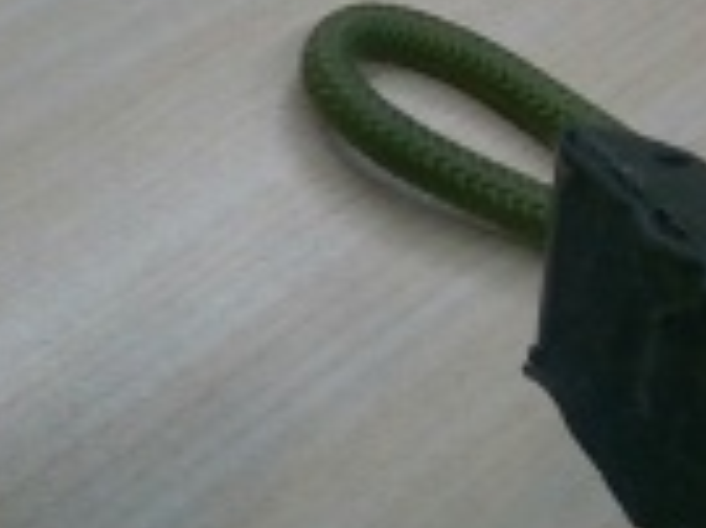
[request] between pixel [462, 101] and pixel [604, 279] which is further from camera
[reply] Pixel [462, 101] is further away.
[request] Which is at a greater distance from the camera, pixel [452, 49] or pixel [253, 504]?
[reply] Pixel [452, 49] is farther.
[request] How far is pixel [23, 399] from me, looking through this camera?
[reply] 13.0 cm or so.
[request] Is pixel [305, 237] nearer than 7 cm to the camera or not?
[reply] Nope.
